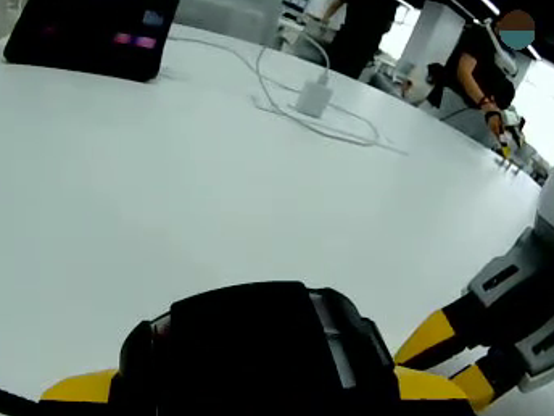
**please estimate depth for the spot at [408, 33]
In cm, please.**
Approx. 564.0cm.

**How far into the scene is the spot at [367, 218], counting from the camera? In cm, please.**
Approx. 32.7cm.

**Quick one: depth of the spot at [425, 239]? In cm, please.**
Approx. 34.4cm.

